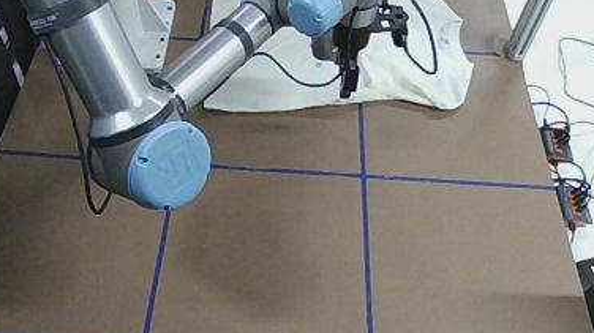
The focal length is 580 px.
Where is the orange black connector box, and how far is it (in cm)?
(555, 139), 138.1 cm
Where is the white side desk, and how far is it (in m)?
(586, 48), 1.619 m
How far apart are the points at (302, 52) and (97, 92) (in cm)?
84.7
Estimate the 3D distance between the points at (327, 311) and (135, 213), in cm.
43.1
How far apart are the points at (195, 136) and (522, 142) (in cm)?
86.7
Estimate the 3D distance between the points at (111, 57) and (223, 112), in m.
0.673
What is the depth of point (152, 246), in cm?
113.7
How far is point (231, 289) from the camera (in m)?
1.083
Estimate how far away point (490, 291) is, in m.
1.084
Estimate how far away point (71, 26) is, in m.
0.646
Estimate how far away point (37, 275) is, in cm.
110.2
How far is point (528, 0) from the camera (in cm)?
132.9
